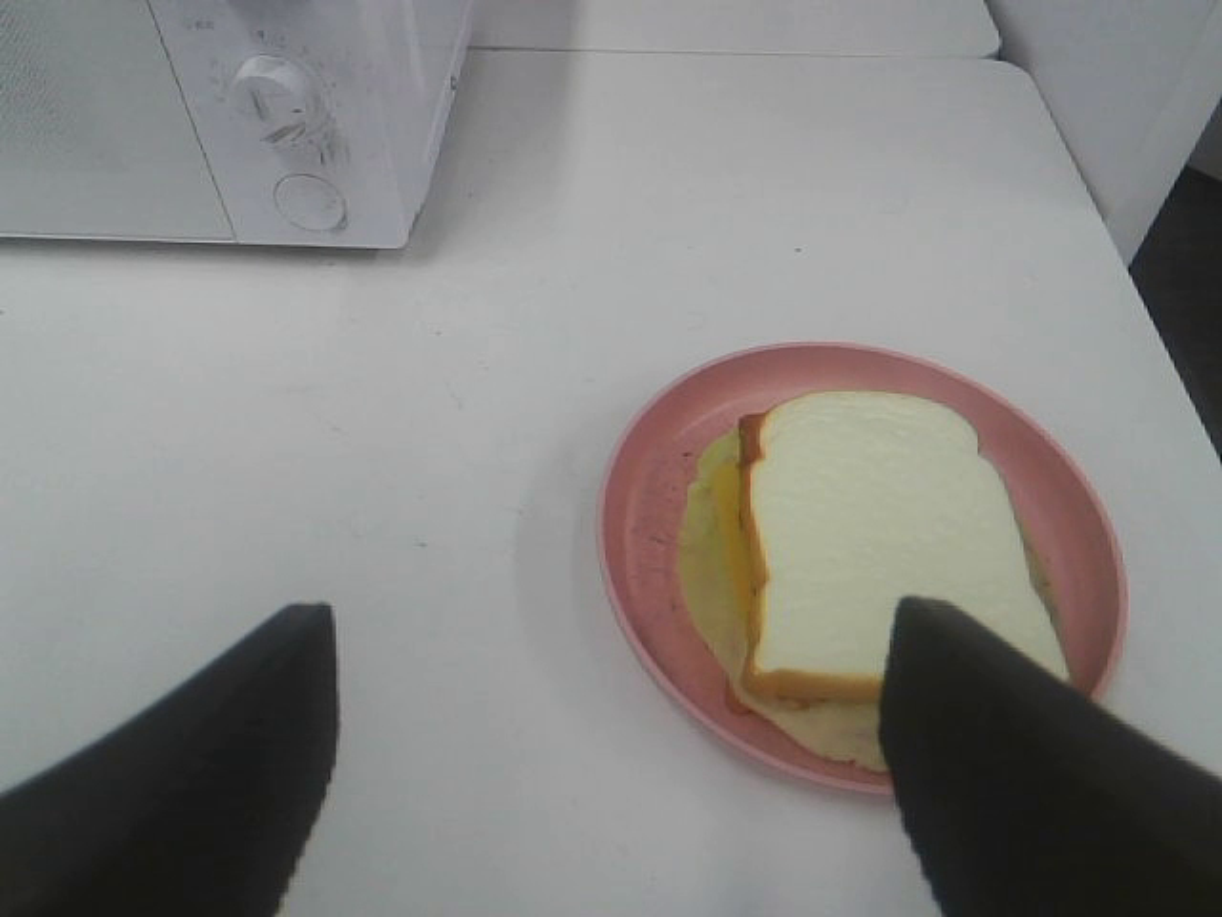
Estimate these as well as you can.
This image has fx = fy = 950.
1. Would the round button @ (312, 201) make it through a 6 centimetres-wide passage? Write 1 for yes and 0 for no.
1
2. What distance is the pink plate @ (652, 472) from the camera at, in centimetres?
about 42.9 centimetres
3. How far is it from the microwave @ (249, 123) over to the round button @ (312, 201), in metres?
about 0.059 metres
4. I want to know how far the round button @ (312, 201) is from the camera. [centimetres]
about 49.7 centimetres
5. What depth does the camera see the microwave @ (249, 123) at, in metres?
about 0.445 metres
